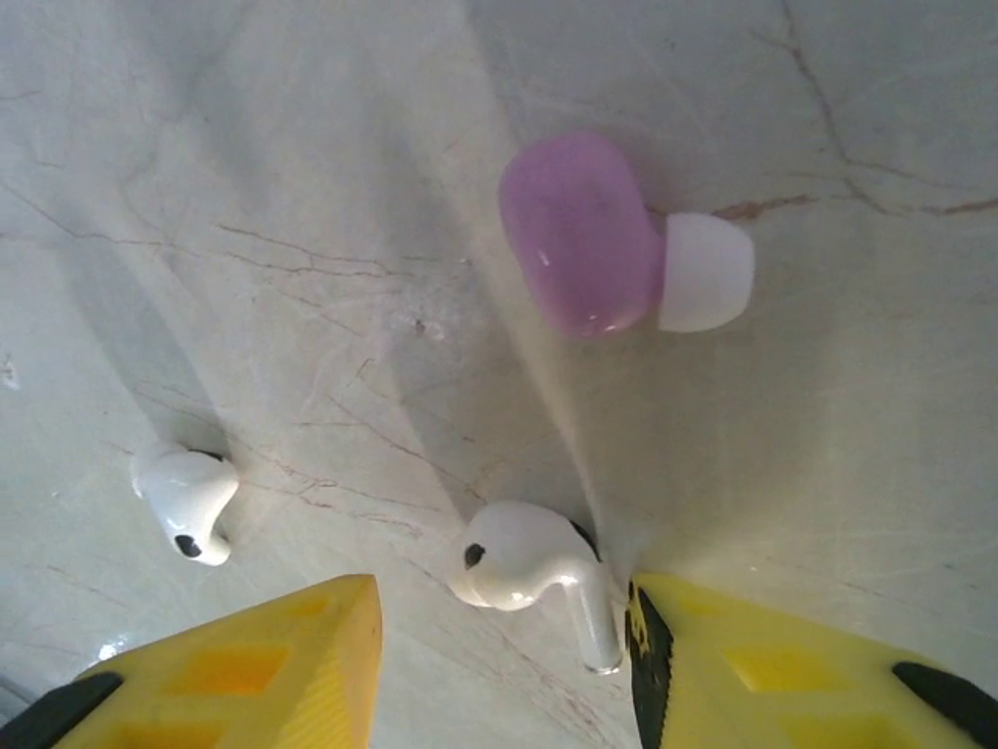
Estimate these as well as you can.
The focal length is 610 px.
Could you estimate how far the white earbud at (521, 562) is from the fingertips of the gripper? Tell me briefly. Answer: Around 0.4 inches to the white earbud at (521, 562).
